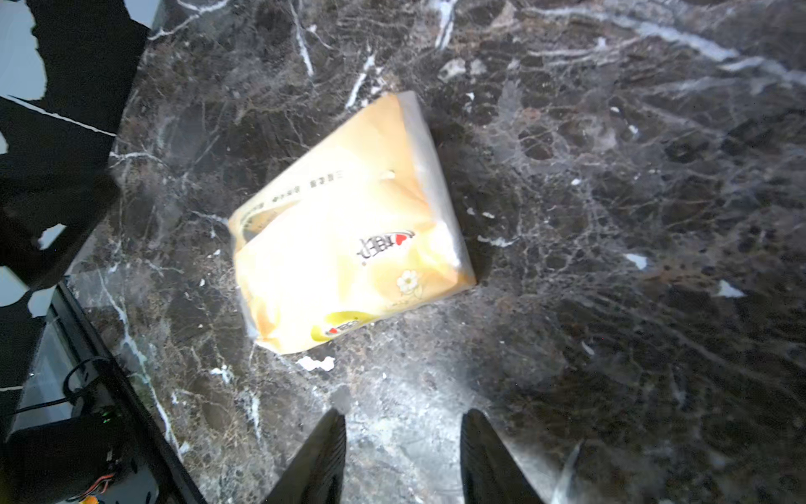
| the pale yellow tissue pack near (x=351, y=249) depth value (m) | 0.122 |
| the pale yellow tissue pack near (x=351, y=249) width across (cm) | 8.0 |
